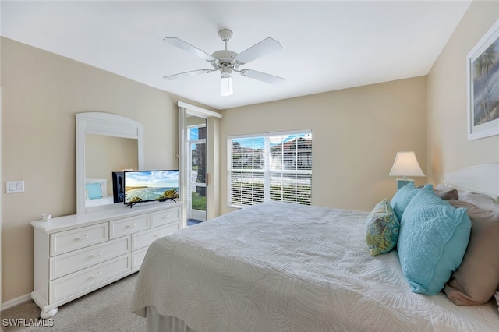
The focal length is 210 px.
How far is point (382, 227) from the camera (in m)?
1.300
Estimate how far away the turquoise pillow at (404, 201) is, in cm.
157.0
